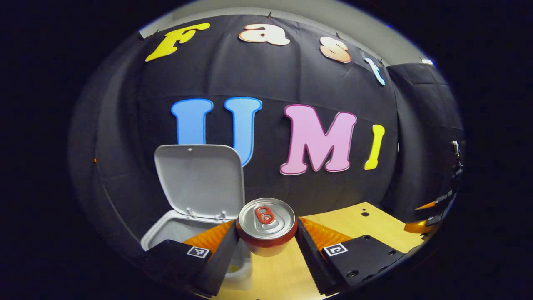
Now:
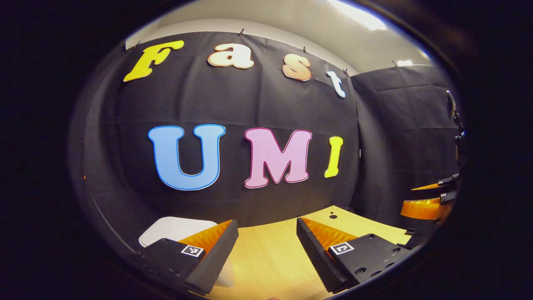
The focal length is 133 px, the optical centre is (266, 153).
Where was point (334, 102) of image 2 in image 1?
[376, 88]
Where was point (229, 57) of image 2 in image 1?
[262, 35]
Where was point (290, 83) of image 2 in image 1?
[330, 64]
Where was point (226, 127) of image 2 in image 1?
[263, 101]
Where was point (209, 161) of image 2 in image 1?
[241, 139]
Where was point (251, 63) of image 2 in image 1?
[287, 41]
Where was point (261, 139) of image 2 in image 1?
[303, 117]
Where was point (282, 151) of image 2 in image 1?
[325, 133]
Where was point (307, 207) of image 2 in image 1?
[341, 201]
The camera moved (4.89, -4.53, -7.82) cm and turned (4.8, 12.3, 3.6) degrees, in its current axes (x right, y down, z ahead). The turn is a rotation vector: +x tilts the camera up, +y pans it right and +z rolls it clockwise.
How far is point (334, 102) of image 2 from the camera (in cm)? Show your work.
Match in image 1: (376, 88)
Lens distortion: too large to triangulate
Depth ≈ 71.9 cm
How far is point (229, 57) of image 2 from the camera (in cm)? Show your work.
Match in image 1: (262, 35)
Lens distortion: too large to triangulate
Depth ≈ 48.6 cm
